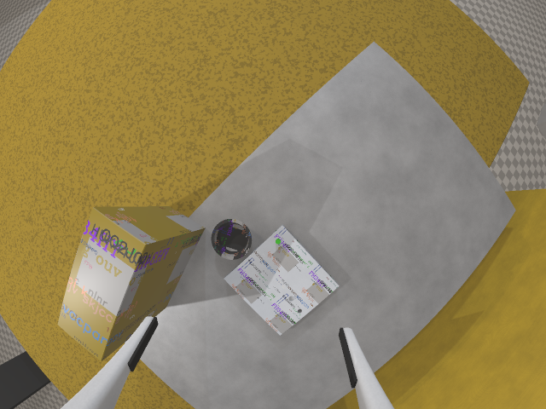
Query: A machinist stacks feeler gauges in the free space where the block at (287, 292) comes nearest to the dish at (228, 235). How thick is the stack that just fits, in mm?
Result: approximately 5 mm
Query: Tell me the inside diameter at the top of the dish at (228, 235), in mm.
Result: approximately 50 mm
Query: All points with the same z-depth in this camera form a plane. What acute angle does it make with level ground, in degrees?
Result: approximately 2 degrees
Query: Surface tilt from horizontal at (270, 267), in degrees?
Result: approximately 0 degrees
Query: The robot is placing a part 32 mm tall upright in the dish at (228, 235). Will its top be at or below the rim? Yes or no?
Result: no
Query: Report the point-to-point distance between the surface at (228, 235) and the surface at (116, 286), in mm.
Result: approximately 206 mm
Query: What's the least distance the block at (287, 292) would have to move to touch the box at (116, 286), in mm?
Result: approximately 63 mm
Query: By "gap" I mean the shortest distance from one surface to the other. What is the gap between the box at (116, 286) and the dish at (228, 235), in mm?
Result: approximately 17 mm
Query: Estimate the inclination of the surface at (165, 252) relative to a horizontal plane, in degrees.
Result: approximately 90 degrees
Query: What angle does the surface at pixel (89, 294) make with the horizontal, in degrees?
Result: approximately 0 degrees
